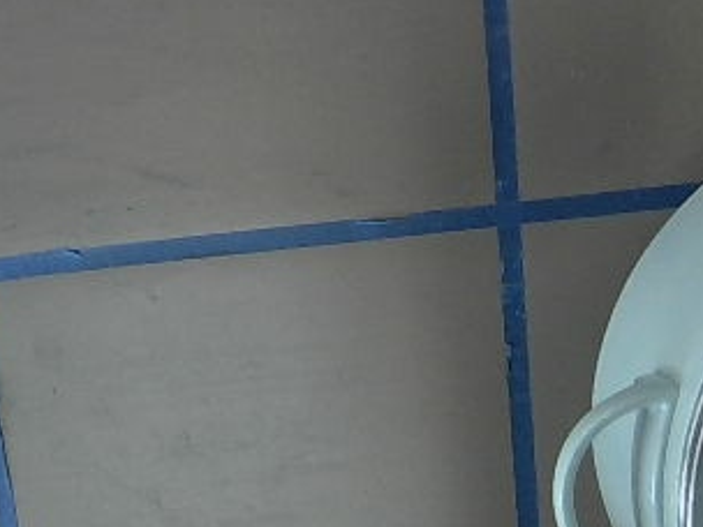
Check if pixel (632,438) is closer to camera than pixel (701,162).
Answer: yep
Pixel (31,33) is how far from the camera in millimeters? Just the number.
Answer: 456
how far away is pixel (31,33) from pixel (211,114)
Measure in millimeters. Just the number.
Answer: 83
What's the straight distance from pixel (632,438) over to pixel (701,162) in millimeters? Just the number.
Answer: 146
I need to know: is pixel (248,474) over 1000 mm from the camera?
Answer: nope
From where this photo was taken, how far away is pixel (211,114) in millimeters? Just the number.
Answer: 461
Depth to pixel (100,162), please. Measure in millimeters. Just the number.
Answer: 463
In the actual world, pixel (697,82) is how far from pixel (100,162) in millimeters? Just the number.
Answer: 253
